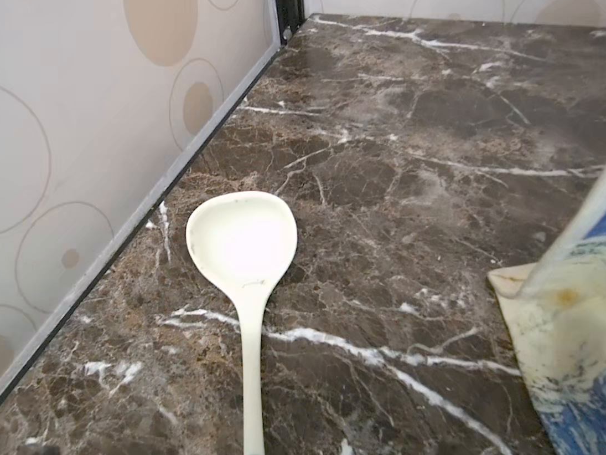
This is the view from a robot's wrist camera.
Operator: How much distance lies between point (x=568, y=243) and the white spoon located at (x=242, y=237), point to point?
Robot: That's roughly 18.1 centimeters.
Operator: How much distance lies between point (x=15, y=277) and point (x=584, y=369), point to point?
Robot: That's roughly 38.2 centimeters.
Operator: How much distance lies between point (x=518, y=113) and point (x=281, y=376), point to point?
Robot: That's roughly 29.5 centimeters.
